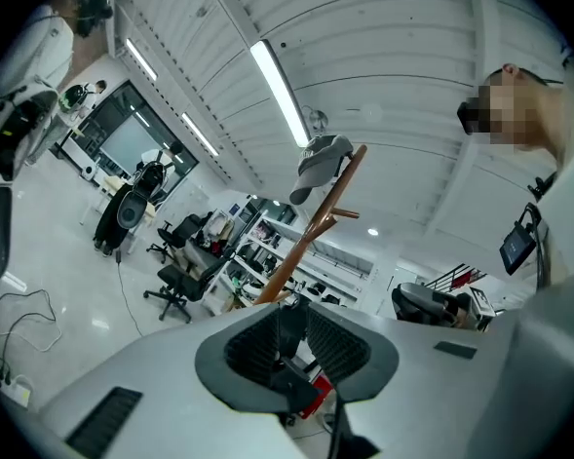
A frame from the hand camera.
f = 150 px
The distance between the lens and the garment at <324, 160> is 0.3 m.
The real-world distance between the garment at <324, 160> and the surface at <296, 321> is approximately 1.4 m.
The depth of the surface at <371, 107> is 0.9 m.
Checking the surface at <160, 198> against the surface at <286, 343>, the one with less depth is the surface at <286, 343>.
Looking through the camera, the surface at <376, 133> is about 1.3 m away.
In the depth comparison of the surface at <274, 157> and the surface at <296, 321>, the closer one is the surface at <296, 321>.
